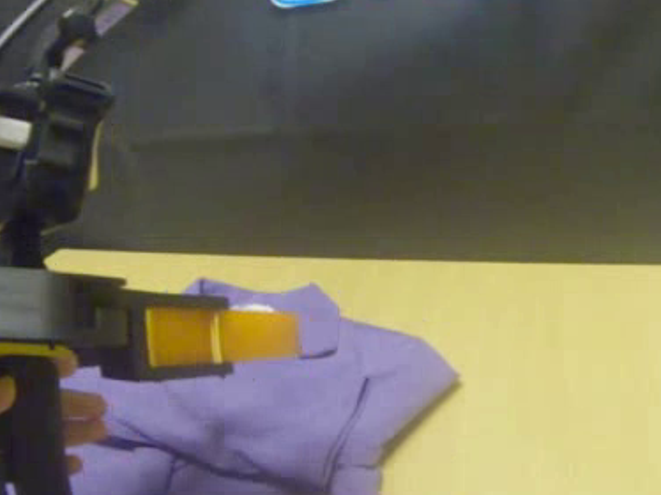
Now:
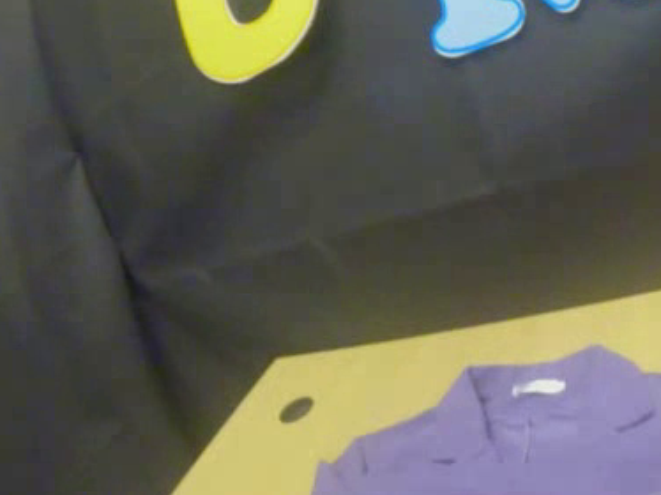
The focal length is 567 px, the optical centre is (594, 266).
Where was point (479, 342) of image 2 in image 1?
[226, 265]
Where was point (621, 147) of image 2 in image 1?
[388, 118]
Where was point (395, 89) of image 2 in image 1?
[229, 23]
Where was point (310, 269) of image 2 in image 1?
[114, 175]
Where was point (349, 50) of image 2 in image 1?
out of view
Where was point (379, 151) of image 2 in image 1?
[198, 78]
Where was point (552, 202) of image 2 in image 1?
[318, 156]
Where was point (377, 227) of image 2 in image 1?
[175, 147]
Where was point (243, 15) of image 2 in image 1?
out of view
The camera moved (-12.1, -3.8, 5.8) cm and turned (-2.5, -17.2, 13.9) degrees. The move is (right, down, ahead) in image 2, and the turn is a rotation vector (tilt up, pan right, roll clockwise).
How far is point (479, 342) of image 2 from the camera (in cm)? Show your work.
Match in image 1: (226, 265)
Lens distortion: too large to triangulate
Estimated depth ≈ 68.0 cm
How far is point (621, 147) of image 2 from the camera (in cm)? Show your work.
Match in image 1: (388, 118)
Lens distortion: too large to triangulate
Estimated depth ≈ 58.8 cm
